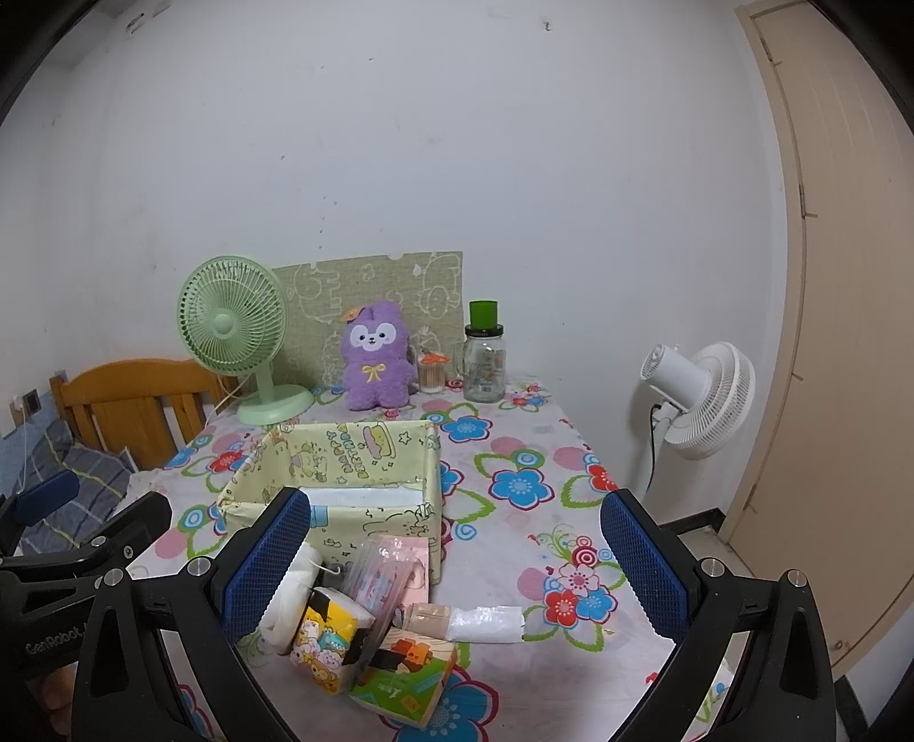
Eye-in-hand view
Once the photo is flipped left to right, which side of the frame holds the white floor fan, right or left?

Left.

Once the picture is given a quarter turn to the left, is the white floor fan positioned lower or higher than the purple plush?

Higher.

